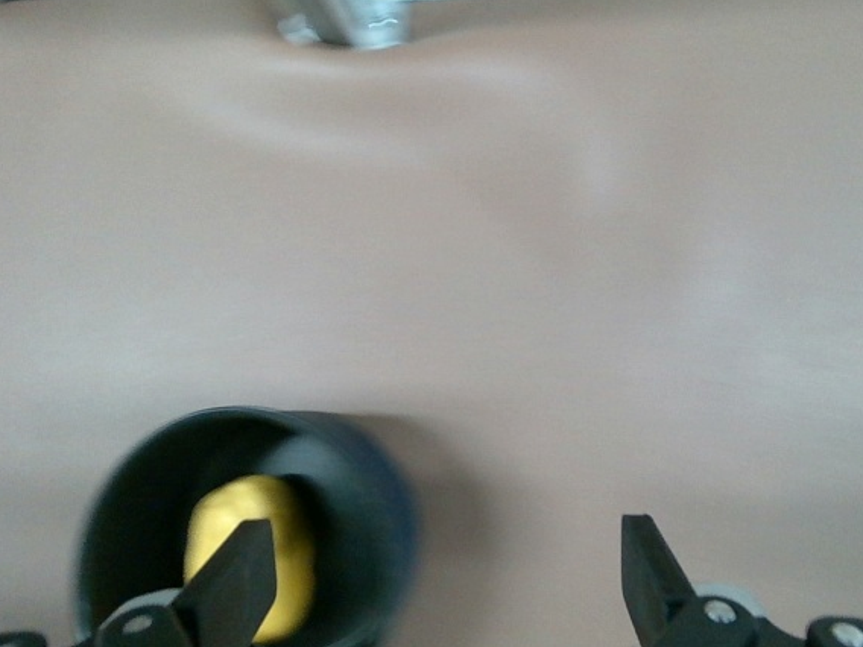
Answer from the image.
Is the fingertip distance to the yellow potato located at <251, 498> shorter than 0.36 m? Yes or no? yes
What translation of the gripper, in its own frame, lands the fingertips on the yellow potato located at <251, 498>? left: 0.123 m / down: 0.067 m / forward: 0.167 m
